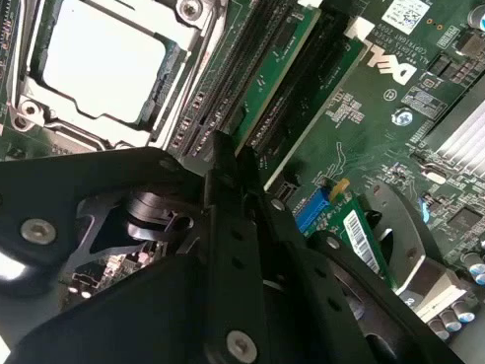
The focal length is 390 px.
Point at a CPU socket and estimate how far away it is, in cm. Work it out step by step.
Pixel: (117, 36)
Opposite edges: (18, 27), (204, 68)
Apparent size = sqrt((204 - 18)^2 + (68 - 27)^2) = 190 px
Physical size: about 7.7 cm
Depth = focal length * physical size / apparent size = 390 * 7.7 / 190 = 15.8 cm
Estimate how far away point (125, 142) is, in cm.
17.8
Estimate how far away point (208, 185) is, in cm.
12.4
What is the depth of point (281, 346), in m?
0.077
